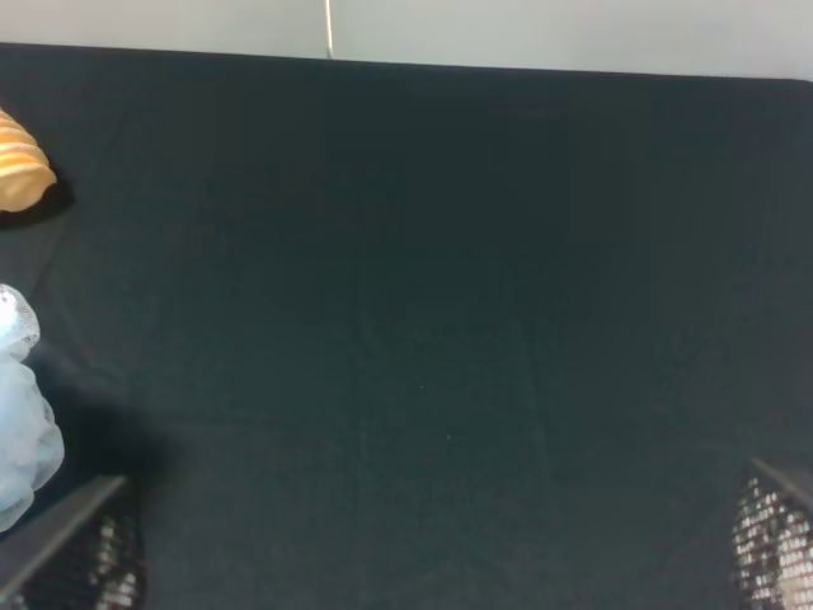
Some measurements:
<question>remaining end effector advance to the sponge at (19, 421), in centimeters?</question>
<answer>About 20.2 centimeters.</answer>
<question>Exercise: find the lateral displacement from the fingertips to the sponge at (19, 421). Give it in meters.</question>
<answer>0.167 meters to the left.</answer>
